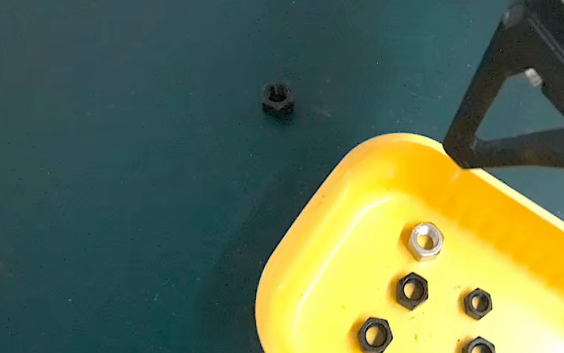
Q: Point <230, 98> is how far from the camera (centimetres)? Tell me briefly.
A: The camera's distance to point <230, 98> comes out to 40.7 centimetres.
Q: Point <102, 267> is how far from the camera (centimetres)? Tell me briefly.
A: The camera's distance to point <102, 267> comes out to 35.7 centimetres.
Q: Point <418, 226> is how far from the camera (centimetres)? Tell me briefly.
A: The camera's distance to point <418, 226> comes out to 33.8 centimetres.
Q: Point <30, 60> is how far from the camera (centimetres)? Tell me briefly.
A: The camera's distance to point <30, 60> comes out to 42.7 centimetres.
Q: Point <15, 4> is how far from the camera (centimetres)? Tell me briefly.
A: The camera's distance to point <15, 4> comes out to 44.9 centimetres.
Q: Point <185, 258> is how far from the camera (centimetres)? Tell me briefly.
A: The camera's distance to point <185, 258> comes out to 35.5 centimetres.
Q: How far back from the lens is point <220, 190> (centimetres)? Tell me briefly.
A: By my estimate, point <220, 190> is 37.5 centimetres from the camera.
